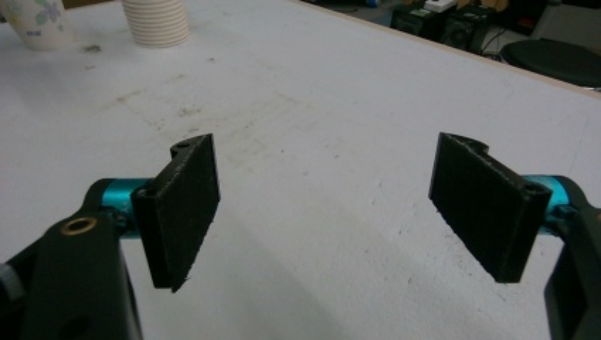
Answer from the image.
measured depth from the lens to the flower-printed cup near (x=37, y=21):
0.363 m
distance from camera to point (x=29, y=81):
0.325 m
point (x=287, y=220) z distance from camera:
0.202 m
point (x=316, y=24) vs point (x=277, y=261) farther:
Point (x=316, y=24)
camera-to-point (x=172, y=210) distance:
0.079 m
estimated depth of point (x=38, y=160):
0.237 m
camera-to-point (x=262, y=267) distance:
0.178 m
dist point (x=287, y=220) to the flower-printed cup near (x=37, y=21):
0.401 m
